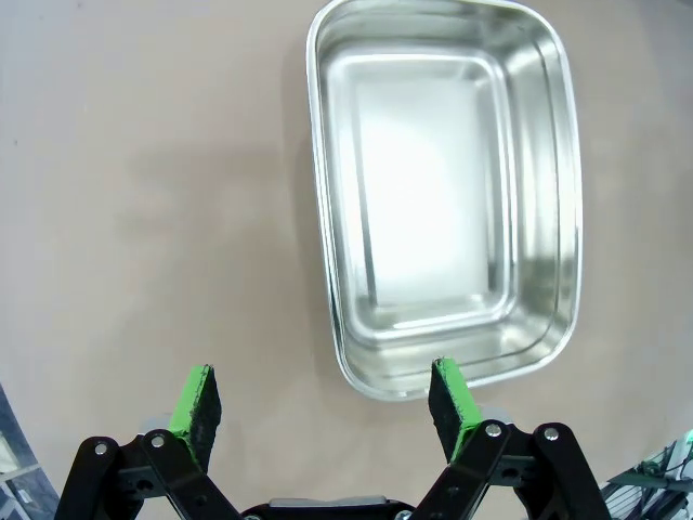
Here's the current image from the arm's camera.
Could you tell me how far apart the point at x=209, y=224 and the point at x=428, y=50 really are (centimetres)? It's about 15.8 centimetres.
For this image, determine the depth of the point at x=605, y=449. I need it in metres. Looks like 0.285 metres.
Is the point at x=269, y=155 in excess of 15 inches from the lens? no
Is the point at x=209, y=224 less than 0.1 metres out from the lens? no
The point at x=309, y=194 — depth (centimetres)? I'd say 21.2 centimetres.
